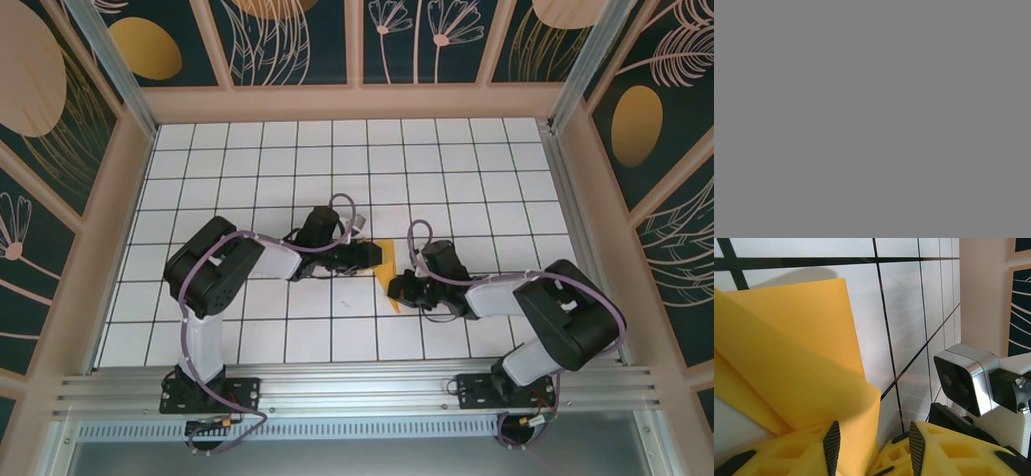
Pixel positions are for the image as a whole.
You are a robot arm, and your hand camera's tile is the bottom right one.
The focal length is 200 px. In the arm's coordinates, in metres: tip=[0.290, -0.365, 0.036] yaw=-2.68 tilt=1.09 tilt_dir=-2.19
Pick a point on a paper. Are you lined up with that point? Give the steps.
Paper: at (789, 362)
Spot straight below the gripper: (845, 422)
Offset right in the image ≈ -0.028 m
Offset up in the image ≈ 0.033 m
Image right, in the arm's axes = (cos(yaw), sin(yaw)) = (cos(-2.68), sin(-2.68)) = (-0.895, -0.445)
Image up, in the arm's axes = (-sin(yaw), cos(yaw)) = (0.445, -0.895)
Move = offset right × image right + offset up × image up = -0.028 × (-0.895, -0.445) + 0.033 × (0.445, -0.895) = (0.040, -0.017) m
Goal = tip + move = (0.290, -0.365) + (0.040, -0.017) = (0.330, -0.382) m
Length of the move = √(0.040² + (-0.017)²) = 0.043 m
Lined up (within 0.02 m)? 0.043 ≥ 0.02, so no
